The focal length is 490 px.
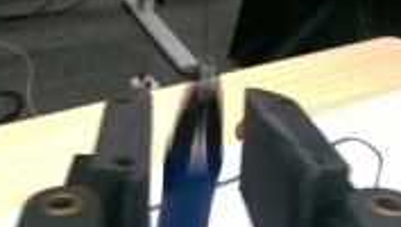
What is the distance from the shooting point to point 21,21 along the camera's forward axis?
1.637 metres

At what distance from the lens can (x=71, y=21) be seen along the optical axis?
1.686 meters

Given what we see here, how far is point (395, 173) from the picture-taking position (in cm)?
34.4

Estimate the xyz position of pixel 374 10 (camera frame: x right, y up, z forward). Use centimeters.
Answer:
(46.4, 27.5, 136.2)

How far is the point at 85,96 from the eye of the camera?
1.377 m

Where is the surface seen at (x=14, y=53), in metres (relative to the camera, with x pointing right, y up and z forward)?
(-0.575, 0.185, 1.485)

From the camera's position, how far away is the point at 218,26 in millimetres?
1795

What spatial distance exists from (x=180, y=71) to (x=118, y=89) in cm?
20.8

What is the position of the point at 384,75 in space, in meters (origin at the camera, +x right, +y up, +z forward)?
(0.174, 0.035, 0.485)

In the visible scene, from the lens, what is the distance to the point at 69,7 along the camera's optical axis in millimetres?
1759

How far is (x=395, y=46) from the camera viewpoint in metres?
0.537

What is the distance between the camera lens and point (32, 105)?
4.304 feet

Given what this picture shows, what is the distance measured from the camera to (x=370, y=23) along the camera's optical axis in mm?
1380
